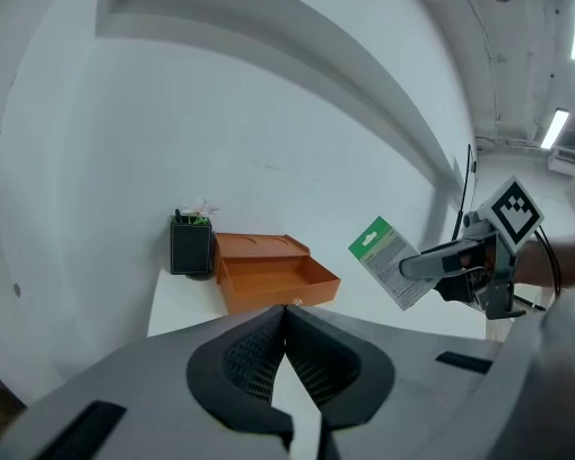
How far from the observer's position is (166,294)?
0.988 feet

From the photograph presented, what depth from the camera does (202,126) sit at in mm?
385

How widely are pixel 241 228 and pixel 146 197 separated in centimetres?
28.7

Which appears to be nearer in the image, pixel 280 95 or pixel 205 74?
pixel 205 74

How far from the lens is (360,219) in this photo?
32.59 inches

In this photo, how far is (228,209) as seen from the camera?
49.0 centimetres

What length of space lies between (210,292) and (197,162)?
335 millimetres

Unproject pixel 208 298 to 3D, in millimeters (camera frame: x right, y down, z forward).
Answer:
(-166, 147, 329)

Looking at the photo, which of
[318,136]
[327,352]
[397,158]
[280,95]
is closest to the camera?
[327,352]

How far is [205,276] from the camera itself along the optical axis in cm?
40.2

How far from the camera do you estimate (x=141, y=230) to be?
1.236 ft

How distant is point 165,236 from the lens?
41.5 cm

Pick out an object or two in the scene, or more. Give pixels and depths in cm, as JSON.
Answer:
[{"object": "orange box", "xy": [273, 278], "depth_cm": 45.4}]

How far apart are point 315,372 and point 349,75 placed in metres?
0.893

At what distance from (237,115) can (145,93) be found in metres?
0.262

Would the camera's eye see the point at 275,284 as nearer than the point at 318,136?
Yes

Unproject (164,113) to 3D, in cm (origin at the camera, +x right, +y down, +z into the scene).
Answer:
(-31.5, -29.7, 32.4)

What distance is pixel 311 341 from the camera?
3.24 inches
